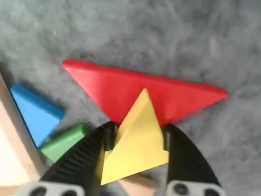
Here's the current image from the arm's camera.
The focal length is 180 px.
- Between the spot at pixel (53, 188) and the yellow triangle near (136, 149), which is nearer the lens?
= spot at pixel (53, 188)
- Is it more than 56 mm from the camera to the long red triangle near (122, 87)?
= yes
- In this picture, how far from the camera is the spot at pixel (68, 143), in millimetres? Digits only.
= 124
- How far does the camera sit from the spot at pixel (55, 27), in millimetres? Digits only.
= 96
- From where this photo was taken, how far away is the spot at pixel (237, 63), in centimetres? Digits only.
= 10.0
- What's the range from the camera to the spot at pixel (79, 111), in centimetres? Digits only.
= 12.1
